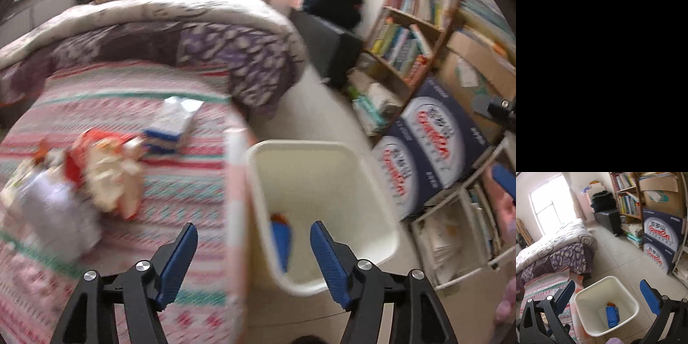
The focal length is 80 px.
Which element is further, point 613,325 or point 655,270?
point 655,270

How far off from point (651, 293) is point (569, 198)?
2.731 metres

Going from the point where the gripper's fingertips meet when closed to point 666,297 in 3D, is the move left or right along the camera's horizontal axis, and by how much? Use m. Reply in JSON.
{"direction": "right", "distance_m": 0.055}

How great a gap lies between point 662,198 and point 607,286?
0.623 meters

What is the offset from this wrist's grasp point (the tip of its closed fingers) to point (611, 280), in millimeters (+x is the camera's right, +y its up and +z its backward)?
(34, -71, -249)

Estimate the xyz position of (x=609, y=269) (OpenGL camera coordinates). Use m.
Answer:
(0.075, -0.107, -0.777)

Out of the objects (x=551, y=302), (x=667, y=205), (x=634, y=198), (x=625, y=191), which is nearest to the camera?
(x=551, y=302)

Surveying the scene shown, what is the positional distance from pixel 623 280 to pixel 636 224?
26.00 inches

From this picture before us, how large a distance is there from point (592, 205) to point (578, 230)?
3.894 feet

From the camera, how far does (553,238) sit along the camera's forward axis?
75.2cm

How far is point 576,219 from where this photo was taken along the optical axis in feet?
5.125

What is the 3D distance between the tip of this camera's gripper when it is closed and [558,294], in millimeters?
80

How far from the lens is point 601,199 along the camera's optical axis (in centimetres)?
135.7

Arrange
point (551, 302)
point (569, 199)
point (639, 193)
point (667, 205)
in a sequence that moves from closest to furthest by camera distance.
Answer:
point (551, 302)
point (667, 205)
point (639, 193)
point (569, 199)

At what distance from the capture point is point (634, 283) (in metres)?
0.585

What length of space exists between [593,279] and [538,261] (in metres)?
0.544

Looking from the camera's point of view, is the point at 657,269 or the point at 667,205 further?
the point at 657,269

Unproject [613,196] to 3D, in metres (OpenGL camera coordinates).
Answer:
(0.218, 1.331, -1.378)

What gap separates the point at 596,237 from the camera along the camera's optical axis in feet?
4.736

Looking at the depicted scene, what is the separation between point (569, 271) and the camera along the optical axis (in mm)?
528

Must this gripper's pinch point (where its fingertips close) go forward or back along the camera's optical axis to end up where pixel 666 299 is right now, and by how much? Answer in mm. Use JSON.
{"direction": "back", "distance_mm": 74}

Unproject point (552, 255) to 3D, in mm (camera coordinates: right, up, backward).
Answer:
(-392, 16, -554)

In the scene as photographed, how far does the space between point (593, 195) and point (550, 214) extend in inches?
58.94

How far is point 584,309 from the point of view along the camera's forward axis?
0.339 m

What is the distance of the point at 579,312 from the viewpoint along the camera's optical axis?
0.276m

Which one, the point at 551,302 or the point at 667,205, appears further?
the point at 667,205

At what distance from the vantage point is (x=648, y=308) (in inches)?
15.80
